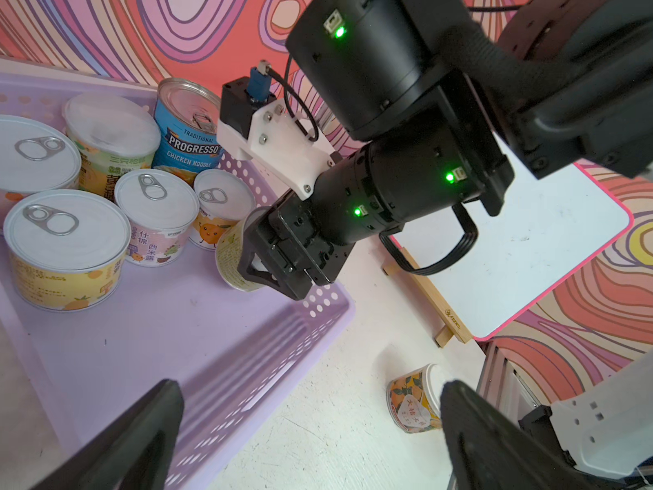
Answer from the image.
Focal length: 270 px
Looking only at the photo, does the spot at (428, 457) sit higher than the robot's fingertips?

No.

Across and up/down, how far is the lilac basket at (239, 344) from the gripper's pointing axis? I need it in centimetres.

Move 7.7 centimetres to the left and 14.2 centimetres down.

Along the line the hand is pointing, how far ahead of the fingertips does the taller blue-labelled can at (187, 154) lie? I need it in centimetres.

About 24.8 centimetres.

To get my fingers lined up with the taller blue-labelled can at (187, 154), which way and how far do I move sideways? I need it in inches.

Maybe 5.3 inches to the left.

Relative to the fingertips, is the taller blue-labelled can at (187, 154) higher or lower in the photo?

The taller blue-labelled can at (187, 154) is higher in the photo.

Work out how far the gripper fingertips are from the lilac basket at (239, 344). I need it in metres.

I estimate 0.225 metres.

